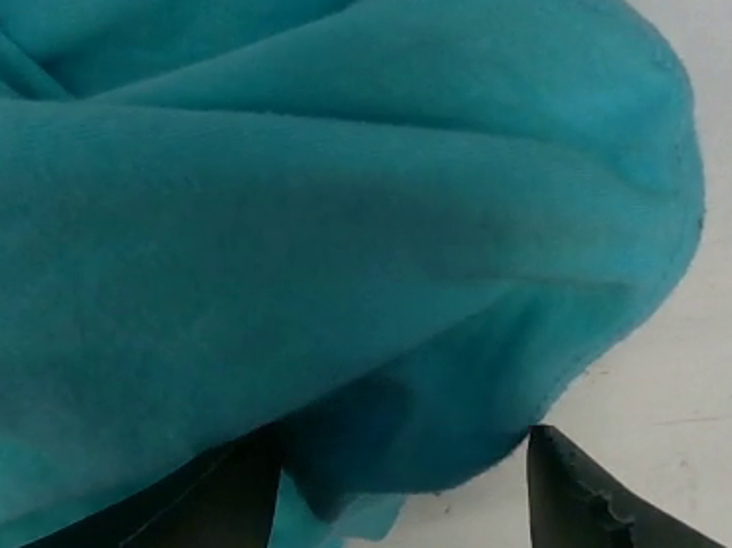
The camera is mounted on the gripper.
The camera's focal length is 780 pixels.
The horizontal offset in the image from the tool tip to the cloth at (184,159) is 0.03 m to the left.
